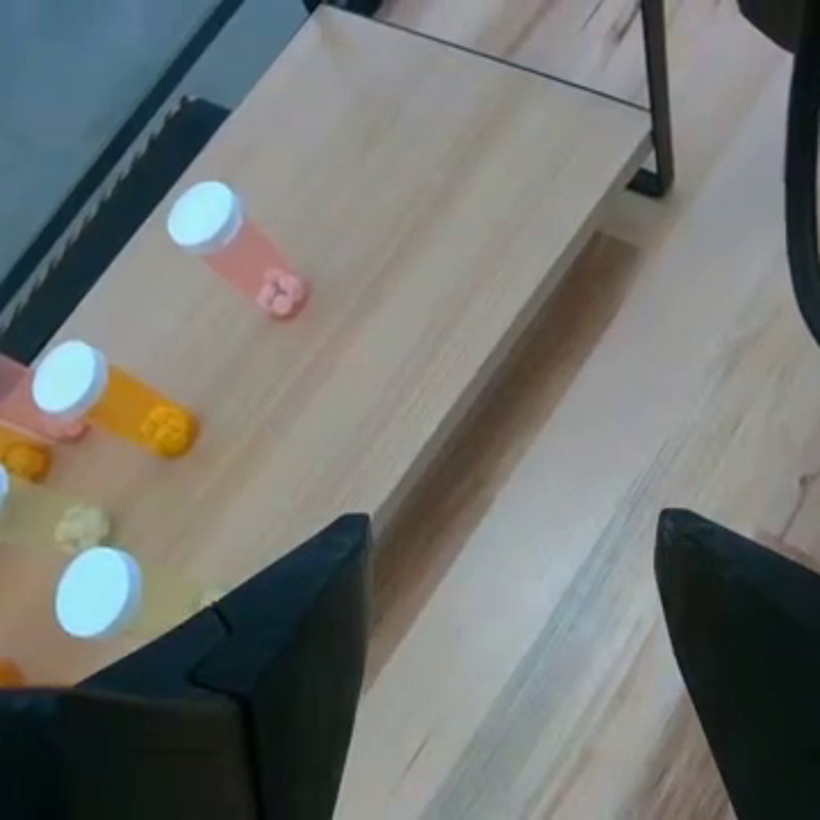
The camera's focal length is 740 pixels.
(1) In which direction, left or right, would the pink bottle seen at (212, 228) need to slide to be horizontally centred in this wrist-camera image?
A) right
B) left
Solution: A
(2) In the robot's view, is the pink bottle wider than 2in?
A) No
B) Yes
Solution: A
